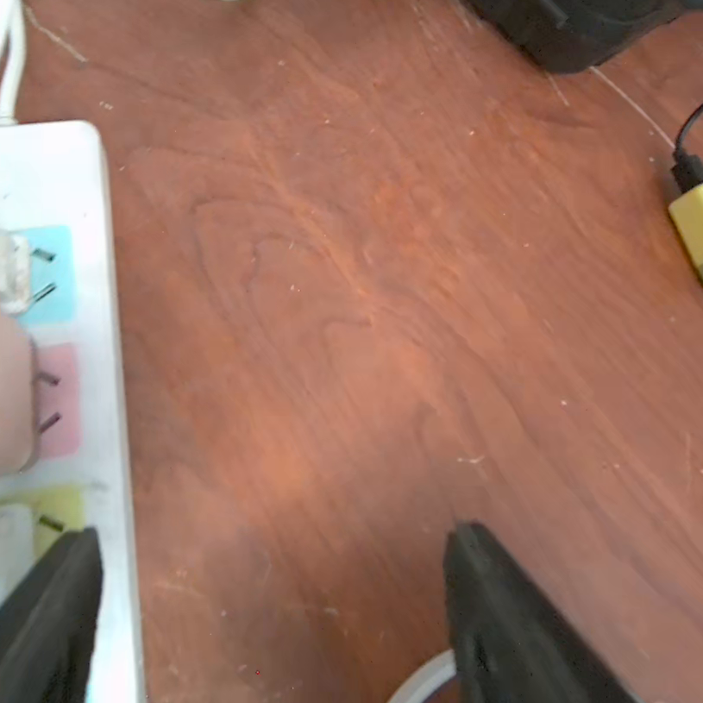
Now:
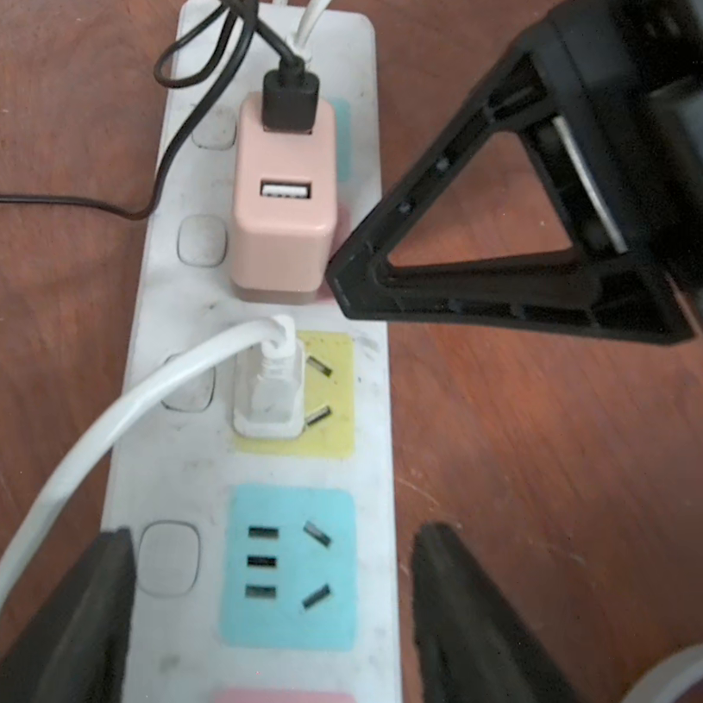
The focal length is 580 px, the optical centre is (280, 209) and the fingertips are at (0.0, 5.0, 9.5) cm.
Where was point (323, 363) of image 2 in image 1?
[54, 519]
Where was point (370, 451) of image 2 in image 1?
[111, 590]
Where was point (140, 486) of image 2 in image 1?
out of view
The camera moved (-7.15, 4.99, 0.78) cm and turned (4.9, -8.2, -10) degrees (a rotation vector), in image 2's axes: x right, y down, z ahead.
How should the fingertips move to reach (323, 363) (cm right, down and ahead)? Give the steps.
Match in image 1: (54, 519)
Lens distortion: small
Corrected for the turn = (54, 519) rotated by (-4.9, 8.2, 10) degrees = (83, 530)
Shift in x = 83 - 323 = -240 px
Pixels from centre = 83 - 280 = -197 px
Depth = (focal length × move right - pixels from centre × move ahead) / shift = (580 × (-7.15) - (-197) × 0.78) / (-240) = (-4147 - (-153.66)) / (-240) = -3993.34 / (-240) = 16.6 cm
Right of the camera ≈ 1.2 cm
Down from the camera ≈ 4.2 cm
From the fingertips = (right, down, depth) - fingertips = (1.2, 4.2, 16.6) - (0.0, 5.0, 9.5) = (1.2, -0.8, 7.1) cm
Between the fingers? no
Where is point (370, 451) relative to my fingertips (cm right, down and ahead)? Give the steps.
Match in image 1: (111, 590)
Lens distortion: small
Corrected for the turn = (111, 590) rotated by (-4.9, 8.2, 10) degrees = (122, 618)
Shift in x = 122 - 370 = -248 px
Pixels from centre = 122 - 280 = -158 px
Depth = (focal length × move right - pixels from centre × move ahead) / shift = (580 × (-7.15) - (-158) × 0.78) / (-248) = (-4147 - (-123.24)) / (-248) = -4023.76 / (-248) = 16.2 cm
Right of the camera ≈ 2.5 cm
Down from the camera ≈ 6.3 cm
From the fingertips = (right, down, depth) - fingertips = (2.5, 6.3, 16.2) - (0.0, 5.0, 9.5) = (2.5, 1.3, 6.7) cm
Between the fingers? no
